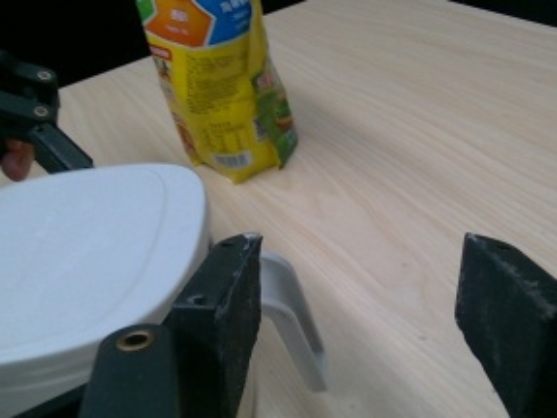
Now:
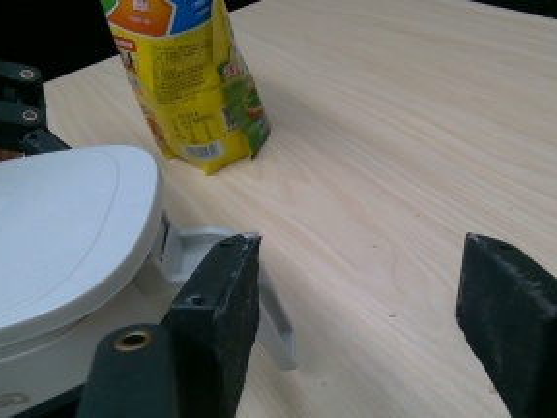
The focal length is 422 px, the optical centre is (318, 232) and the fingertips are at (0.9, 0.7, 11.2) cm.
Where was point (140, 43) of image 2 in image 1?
[176, 52]
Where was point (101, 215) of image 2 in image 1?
[151, 239]
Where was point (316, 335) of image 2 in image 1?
[345, 355]
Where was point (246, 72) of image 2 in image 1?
[278, 83]
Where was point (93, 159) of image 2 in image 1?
[140, 179]
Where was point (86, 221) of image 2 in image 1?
[136, 245]
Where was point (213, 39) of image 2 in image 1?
[249, 51]
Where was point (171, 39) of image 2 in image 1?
[207, 50]
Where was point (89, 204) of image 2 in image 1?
[139, 226]
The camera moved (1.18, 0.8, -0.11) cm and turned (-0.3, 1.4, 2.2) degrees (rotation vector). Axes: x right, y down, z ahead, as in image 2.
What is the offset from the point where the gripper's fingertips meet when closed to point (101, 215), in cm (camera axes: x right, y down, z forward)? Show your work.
Match in image 1: (151, 239)
Lens distortion: small
With the camera's turn undone = (151, 239) rotated by (0.3, -1.4, -2.2) degrees = (139, 244)
Parallax in x = 139 - 101 = 38 px
Pixels from centre = 139 - 318 = -179 px
Depth = (focal length · move right - pixels from centre · move ahead) / parallax = (422 · 1.18 - (-179) · (-0.11)) / 38 = (497.96 - 19.69) / 38 = 478.27 / 38 = 12.6 cm
Right of the camera = (x - centre x) · depth / focal length = (101 - 318) · 12.6 / 422 = -6.5 cm
Down from the camera = (y - centre y) · depth / focal length = (215 - 232) · 12.6 / 422 = -0.5 cm
From the fingertips = (right, down, depth) - fingertips = (-6.5, -0.5, 12.6) - (0.9, 0.7, 11.2) = (-7.4, -1.2, 1.4) cm
Would the fingertips close on that exact spot? no
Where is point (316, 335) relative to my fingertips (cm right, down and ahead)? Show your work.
Match in image 1: (345, 355)
Lens distortion: small
With the camera's turn undone = (345, 355) rotated by (0.3, -1.4, -2.2) degrees = (339, 352)
Parallax in x = 339 - 316 = 23 px
Pixels from centre = 339 - 318 = 21 px
Depth = (focal length · move right - pixels from centre · move ahead) / parallax = (422 · 1.18 - 21 · (-0.11)) / 23 = (497.96 - (-2.31)) / 23 = 500.27 / 23 = 21.8 cm
Right of the camera = (x - centre x) · depth / focal length = (316 - 318) · 21.8 / 422 = -0.1 cm
Down from the camera = (y - centre y) · depth / focal length = (335 - 232) · 21.8 / 422 = 5.3 cm
From the fingertips = (right, down, depth) - fingertips = (-0.1, 5.3, 21.8) - (0.9, 0.7, 11.2) = (-1.0, 4.6, 10.6) cm
Would the fingertips close on that exact spot? no
